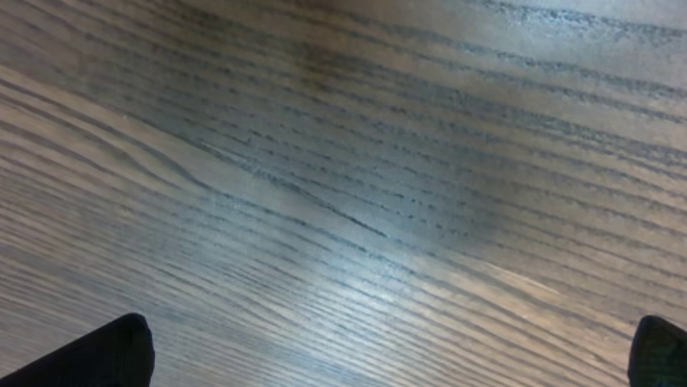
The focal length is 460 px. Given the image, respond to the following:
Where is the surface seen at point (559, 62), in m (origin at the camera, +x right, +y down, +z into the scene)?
(0.059, -0.036, 0.120)

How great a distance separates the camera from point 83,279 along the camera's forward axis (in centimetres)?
18.4

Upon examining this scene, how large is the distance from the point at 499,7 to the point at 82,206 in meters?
0.151

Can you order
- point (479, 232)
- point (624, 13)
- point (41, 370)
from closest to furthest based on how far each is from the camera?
1. point (41, 370)
2. point (624, 13)
3. point (479, 232)

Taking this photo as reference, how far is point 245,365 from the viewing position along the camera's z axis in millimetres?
196

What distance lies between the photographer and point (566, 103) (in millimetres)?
125

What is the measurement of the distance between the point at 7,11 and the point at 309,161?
94mm

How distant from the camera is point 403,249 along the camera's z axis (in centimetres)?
15.7

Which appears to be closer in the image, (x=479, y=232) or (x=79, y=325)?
(x=479, y=232)

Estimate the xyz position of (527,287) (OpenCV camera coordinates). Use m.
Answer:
(0.065, 0.034, 0.158)

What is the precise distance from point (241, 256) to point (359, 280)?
43 millimetres

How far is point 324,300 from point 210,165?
6.4cm

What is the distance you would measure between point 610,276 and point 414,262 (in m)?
0.068

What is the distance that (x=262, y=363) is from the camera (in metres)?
0.195

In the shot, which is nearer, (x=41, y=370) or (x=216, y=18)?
(x=41, y=370)

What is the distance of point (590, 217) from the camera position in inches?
5.57

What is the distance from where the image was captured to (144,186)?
0.521 ft

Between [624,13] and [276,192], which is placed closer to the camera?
[624,13]

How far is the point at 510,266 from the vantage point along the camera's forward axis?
155 millimetres

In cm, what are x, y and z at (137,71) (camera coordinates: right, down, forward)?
(-6.0, -3.6, 13.9)

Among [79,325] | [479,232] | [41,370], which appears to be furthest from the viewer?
[79,325]

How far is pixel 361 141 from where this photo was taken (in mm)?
140

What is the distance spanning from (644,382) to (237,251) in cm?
12.8
